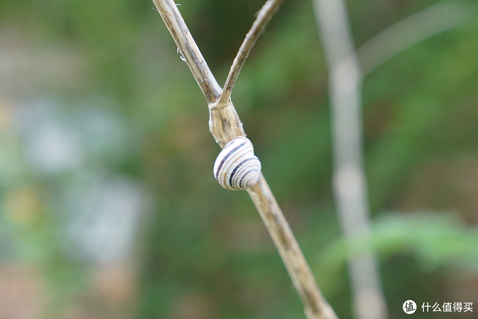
Would you mind estimating how wide the striped snail shell at pixel (237, 165) is? (Unit: inches) Answer in JSON.
Answer: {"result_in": 0.6}
How far off is the striped snail shell at pixel (237, 165) from whoever took this picture? (Unit: inches) Answer in JSON.
Answer: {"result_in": 5.0}
